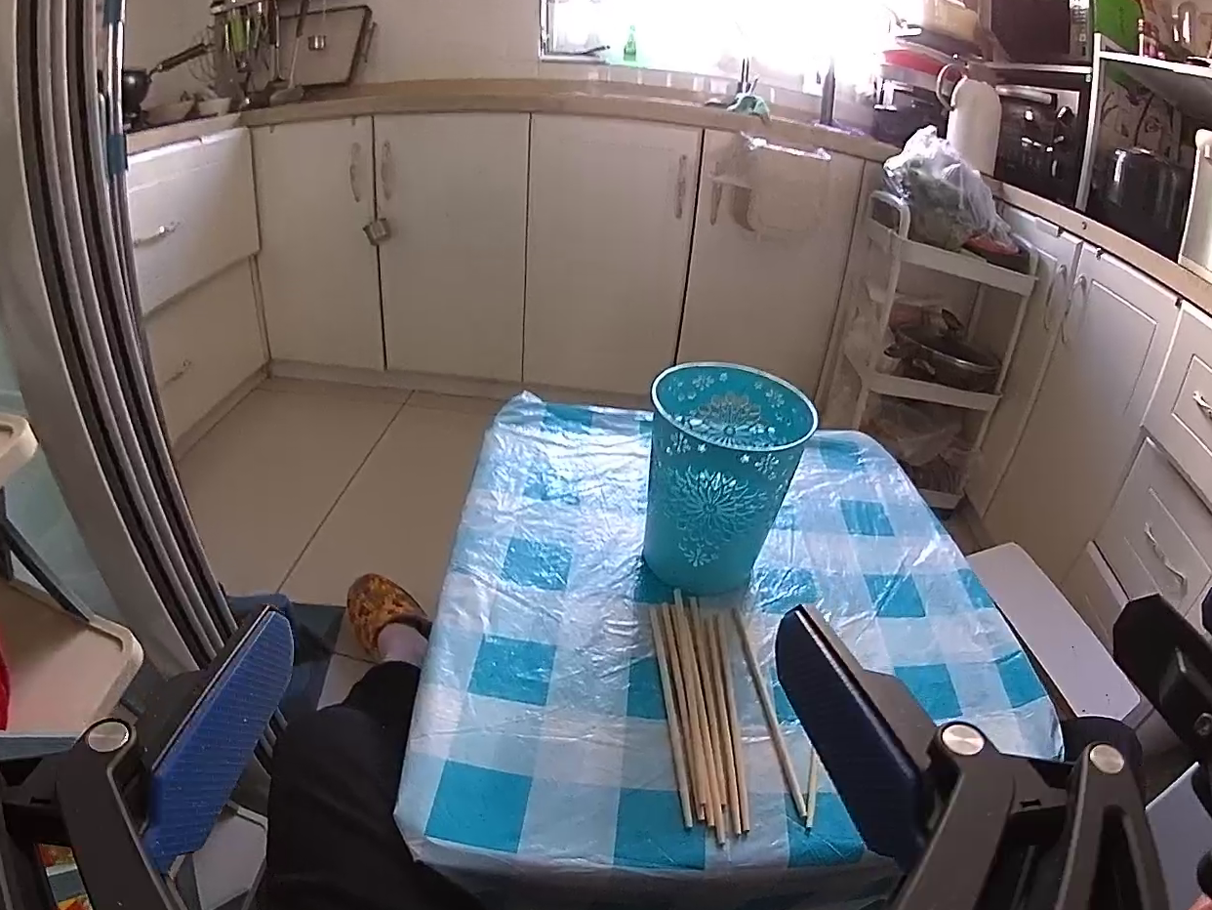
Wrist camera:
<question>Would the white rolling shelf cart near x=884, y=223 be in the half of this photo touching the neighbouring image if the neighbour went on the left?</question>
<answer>No</answer>
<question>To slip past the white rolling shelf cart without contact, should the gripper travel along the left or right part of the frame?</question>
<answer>Left</answer>
